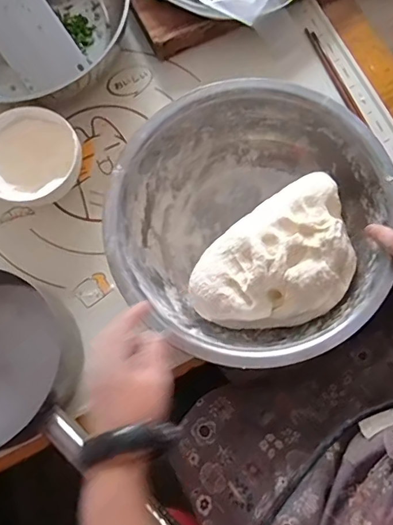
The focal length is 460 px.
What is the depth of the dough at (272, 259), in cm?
56.1
